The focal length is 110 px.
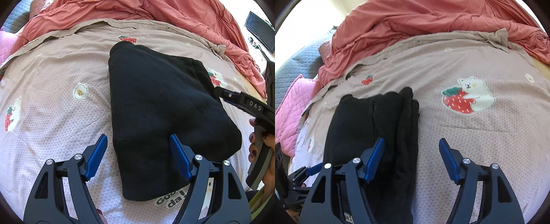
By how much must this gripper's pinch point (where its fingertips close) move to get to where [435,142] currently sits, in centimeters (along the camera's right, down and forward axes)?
(3.3, 0.5, 1.6)

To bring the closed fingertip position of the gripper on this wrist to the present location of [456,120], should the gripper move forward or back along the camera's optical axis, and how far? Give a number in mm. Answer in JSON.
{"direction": "forward", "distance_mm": 21}

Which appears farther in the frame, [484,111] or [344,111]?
[344,111]

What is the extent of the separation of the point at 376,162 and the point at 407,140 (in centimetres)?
5.6

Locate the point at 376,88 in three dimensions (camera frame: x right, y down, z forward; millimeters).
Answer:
(-96, -70, 276)

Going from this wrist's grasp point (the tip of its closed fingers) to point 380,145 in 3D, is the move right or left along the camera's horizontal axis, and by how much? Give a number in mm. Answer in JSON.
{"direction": "left", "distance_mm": 33}

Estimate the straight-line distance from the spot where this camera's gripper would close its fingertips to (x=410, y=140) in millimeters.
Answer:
8

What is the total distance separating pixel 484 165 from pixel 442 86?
6.28 inches

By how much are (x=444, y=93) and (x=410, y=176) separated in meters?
0.149

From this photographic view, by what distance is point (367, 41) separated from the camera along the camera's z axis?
1.258 ft

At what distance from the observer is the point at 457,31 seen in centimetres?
27.2

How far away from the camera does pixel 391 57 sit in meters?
0.351

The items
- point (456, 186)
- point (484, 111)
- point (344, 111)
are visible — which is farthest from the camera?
point (344, 111)

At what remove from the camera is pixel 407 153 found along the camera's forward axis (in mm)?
122

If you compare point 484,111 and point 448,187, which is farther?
point 484,111

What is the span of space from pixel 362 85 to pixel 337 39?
17.16 inches

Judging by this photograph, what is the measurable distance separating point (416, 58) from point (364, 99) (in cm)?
20.8

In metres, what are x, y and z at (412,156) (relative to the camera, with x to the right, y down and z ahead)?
(0.000, 0.056, 0.128)

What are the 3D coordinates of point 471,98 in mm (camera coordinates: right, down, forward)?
(102, -25, 157)

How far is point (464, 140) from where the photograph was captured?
0.131 meters

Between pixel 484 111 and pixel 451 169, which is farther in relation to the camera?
pixel 484 111

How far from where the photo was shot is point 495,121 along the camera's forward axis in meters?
0.122

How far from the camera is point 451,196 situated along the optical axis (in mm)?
93

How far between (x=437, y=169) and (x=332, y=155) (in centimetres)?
15.8

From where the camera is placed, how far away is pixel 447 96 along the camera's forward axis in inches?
7.11

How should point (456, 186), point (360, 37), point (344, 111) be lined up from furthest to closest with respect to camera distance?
point (360, 37) → point (344, 111) → point (456, 186)

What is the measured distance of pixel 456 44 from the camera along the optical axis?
0.275 metres
